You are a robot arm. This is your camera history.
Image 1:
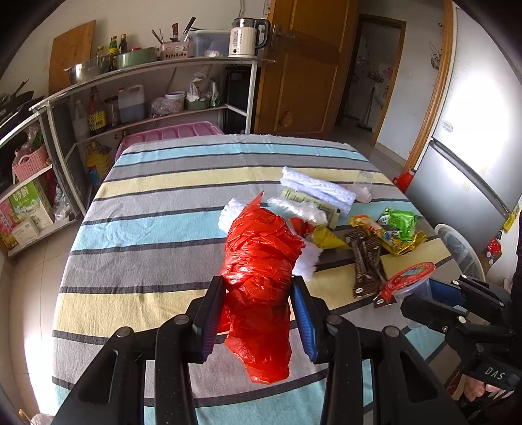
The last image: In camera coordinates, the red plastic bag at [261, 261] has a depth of 4 in.
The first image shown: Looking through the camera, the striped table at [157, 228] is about 8 in away.
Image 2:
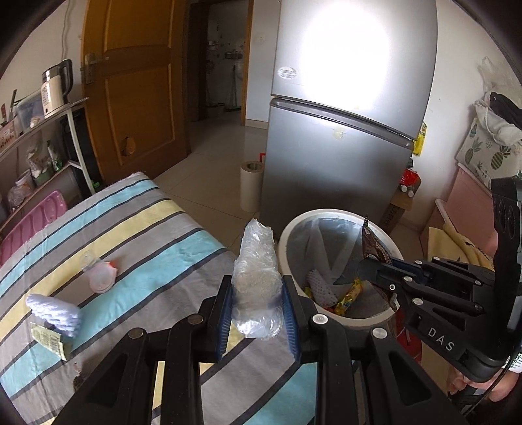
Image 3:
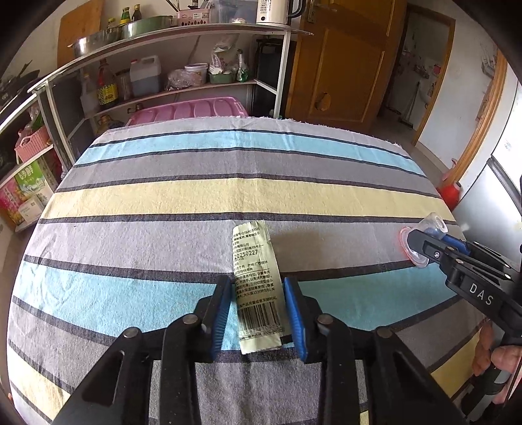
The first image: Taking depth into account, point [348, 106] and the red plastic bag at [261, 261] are 135 in apart.
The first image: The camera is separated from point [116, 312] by 5 in.
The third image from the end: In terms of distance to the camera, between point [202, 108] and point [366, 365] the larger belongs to point [202, 108].
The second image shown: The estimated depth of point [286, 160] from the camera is 26 in.
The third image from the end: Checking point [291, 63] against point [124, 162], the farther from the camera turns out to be point [291, 63].
